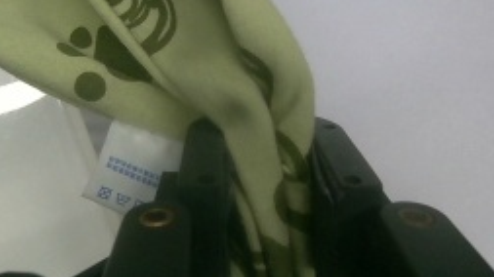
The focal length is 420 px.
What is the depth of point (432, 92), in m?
0.351
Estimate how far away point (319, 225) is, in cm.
8.4
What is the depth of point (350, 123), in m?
0.330
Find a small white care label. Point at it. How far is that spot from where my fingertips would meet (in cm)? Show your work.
Where the fingertips would meet: at (259, 149), depth ≈ 11.2 cm
Small white care label: at (141, 155), depth ≈ 12.0 cm
Forward = object depth - fingertip depth = 12.0 - 11.2 = 0.8 cm
Right of the fingertips ≈ -3.3 cm
Down from the fingertips ≈ 0.2 cm
Distance = √(forward² + right² + down²) = √(0.8² + (-3.3)² + 0.2²) = 3.4 cm
